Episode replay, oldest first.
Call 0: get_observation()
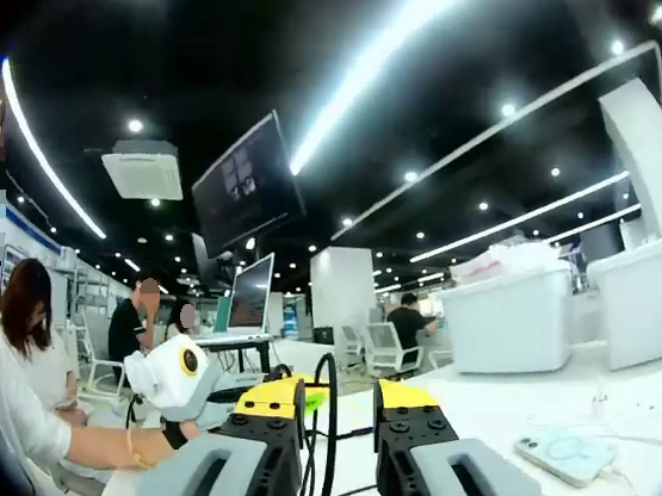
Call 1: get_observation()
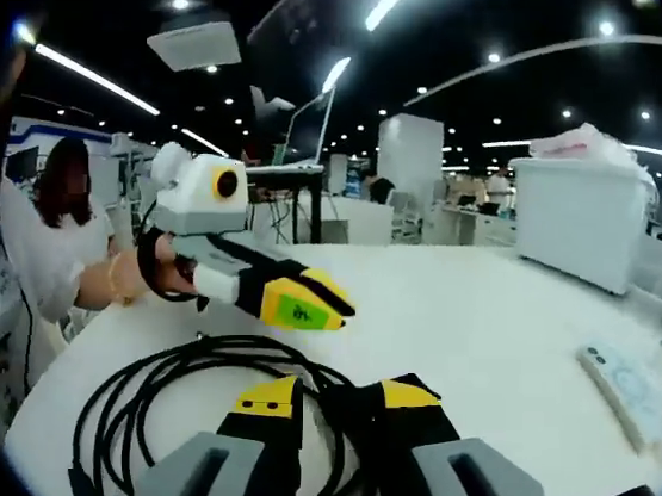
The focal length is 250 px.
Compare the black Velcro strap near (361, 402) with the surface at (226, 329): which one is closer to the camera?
the black Velcro strap near (361, 402)
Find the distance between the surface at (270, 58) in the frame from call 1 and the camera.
77 centimeters
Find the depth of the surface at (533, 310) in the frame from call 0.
46 centimeters
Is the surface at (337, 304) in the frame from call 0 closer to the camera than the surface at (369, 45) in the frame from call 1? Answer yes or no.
no
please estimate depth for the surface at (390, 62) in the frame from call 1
296 centimeters
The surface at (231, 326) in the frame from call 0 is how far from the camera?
89 centimeters
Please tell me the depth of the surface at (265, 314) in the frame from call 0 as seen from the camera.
70 centimeters
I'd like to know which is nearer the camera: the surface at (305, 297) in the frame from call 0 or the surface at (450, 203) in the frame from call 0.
the surface at (450, 203) in the frame from call 0
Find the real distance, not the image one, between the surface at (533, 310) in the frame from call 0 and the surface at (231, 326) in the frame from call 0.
100 centimeters
